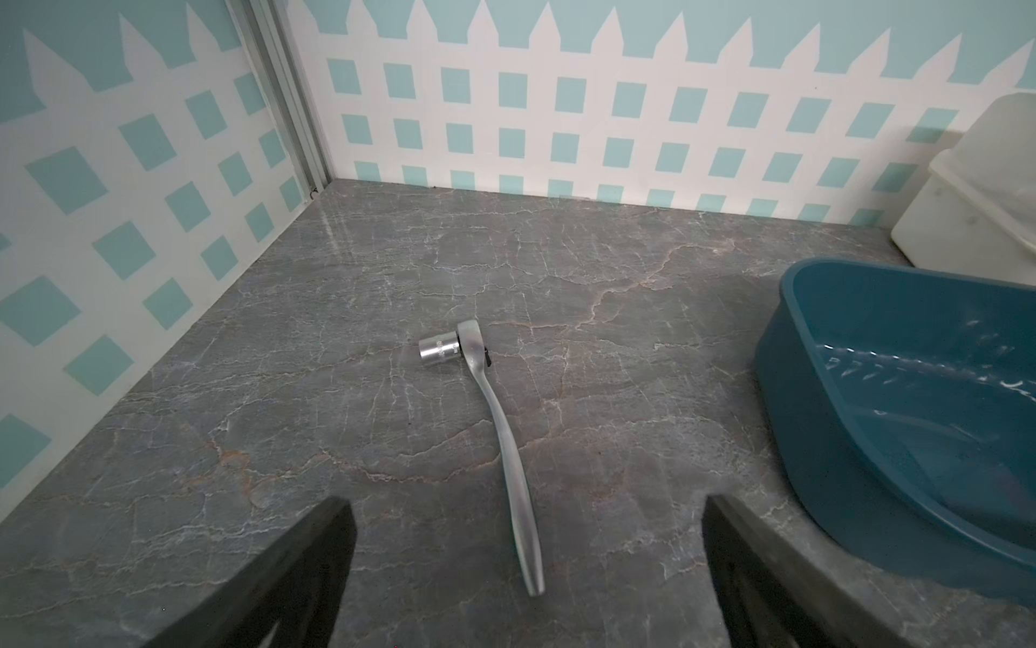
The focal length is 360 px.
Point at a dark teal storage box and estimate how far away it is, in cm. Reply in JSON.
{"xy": [897, 354], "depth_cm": 25.9}
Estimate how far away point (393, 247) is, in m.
0.334
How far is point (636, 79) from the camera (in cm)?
36.4
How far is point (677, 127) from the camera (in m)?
0.388
